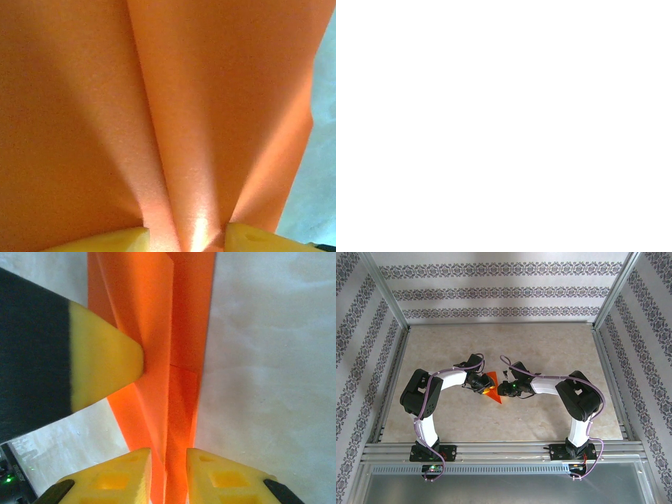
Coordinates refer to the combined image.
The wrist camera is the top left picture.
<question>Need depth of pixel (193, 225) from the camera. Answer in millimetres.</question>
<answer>93</answer>
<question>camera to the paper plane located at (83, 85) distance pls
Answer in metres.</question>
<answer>0.060</answer>
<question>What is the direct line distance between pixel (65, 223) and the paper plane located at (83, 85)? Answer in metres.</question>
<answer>0.036</answer>
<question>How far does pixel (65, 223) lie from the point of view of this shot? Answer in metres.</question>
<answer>0.073</answer>
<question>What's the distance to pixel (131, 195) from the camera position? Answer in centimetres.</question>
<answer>7.8</answer>
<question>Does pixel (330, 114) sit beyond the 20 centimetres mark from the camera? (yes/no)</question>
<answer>No.</answer>
